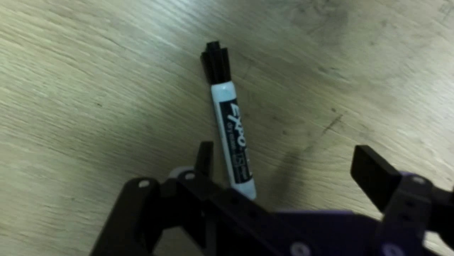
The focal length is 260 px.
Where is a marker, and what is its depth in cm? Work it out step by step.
Pixel: (232, 137)
Edges: (217, 123), (240, 119)
Size in pixels = √((240 - 217)² + (123 - 119)²) = 23 px
Physical size ≈ 1.8 cm
Depth = focal length · physical size / size in pixels = 260 · 1.8 / 23 = 20.3 cm
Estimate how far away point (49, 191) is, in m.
0.200
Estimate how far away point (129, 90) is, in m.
0.194
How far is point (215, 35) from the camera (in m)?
0.195
